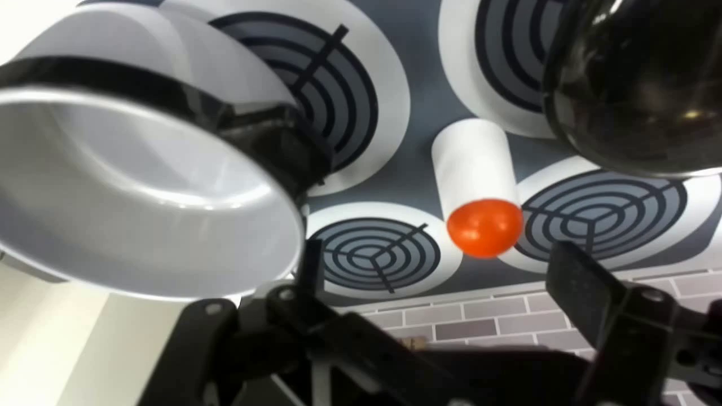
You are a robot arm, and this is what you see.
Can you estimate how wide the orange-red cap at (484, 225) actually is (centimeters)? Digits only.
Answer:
2.9
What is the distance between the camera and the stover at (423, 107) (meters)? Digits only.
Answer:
0.181
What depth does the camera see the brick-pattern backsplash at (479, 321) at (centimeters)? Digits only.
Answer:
29.7
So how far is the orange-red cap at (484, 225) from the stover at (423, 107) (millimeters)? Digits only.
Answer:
59
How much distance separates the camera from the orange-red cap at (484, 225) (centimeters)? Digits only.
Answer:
15.9
